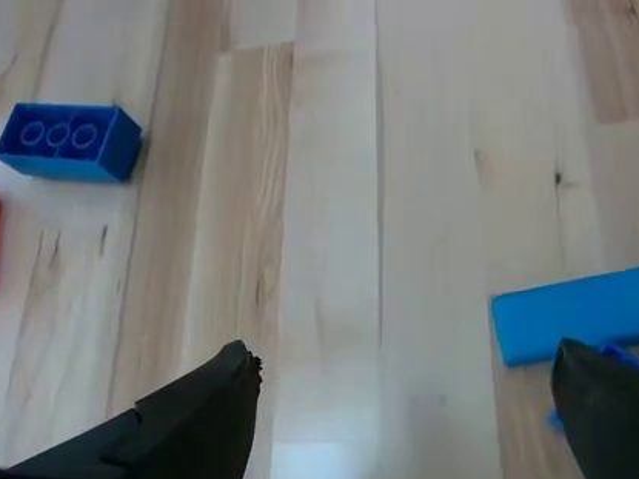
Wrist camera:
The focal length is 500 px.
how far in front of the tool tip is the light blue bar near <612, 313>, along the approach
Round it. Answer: About 6 cm
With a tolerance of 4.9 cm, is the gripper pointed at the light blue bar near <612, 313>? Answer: No
